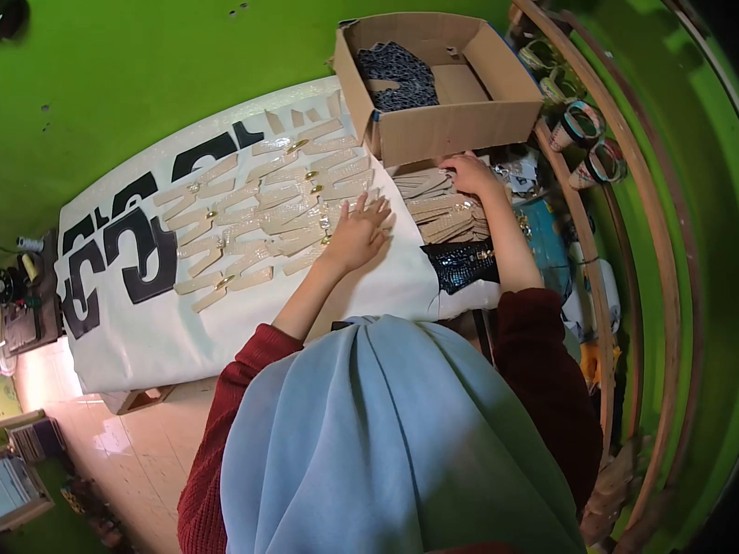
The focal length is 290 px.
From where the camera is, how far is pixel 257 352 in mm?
325

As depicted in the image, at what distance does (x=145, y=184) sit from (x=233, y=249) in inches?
12.97

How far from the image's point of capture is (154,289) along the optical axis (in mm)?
496

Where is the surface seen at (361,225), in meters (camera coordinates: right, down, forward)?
(-0.011, -0.076, 0.416)

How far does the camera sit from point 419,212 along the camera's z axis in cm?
50.9

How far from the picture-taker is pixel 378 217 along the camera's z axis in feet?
1.444

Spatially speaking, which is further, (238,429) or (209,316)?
(209,316)

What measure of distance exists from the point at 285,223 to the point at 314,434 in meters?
0.428

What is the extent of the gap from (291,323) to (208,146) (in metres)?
0.480

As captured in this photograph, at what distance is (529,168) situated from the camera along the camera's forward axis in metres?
0.639

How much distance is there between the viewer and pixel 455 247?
49.8cm

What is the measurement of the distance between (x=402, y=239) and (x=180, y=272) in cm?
45.8

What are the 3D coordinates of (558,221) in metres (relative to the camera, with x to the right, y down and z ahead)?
(0.560, -0.160, 0.689)

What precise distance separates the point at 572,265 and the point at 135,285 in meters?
1.142

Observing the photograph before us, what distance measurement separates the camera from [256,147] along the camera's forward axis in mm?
522

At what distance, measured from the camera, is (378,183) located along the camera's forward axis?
53.2 cm

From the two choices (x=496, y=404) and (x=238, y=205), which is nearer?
(x=496, y=404)

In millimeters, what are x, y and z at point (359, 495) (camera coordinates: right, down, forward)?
(-3, 124, 126)

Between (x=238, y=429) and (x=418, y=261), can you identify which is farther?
(x=418, y=261)

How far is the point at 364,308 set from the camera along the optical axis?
0.515 metres

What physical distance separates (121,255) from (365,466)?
712 mm
